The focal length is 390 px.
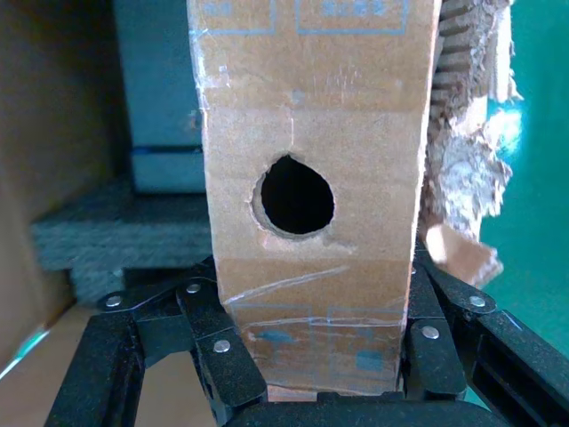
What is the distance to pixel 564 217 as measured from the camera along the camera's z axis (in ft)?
1.261

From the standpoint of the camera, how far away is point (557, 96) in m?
0.340

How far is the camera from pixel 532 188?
14.70 inches

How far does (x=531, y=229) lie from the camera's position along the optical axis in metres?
0.390

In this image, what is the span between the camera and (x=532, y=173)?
36.7 centimetres

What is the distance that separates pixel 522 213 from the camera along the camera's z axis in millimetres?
383

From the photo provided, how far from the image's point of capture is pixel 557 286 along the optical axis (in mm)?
415

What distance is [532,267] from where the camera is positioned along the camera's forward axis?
1.333 ft

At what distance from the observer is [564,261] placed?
15.88 inches
